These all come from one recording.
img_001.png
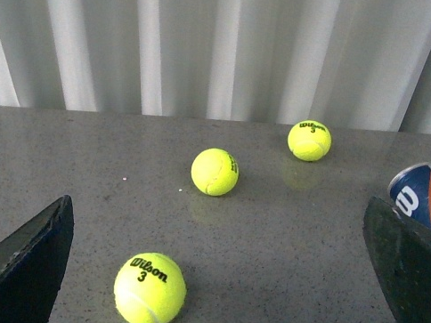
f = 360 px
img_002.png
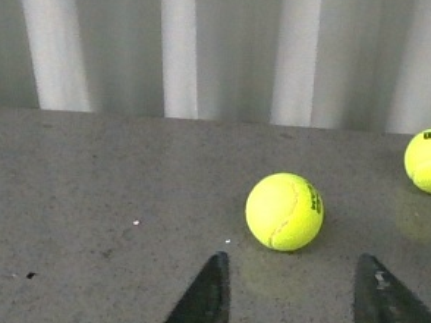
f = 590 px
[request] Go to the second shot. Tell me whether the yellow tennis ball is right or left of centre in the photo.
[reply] right
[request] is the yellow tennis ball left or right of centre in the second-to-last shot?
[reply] left
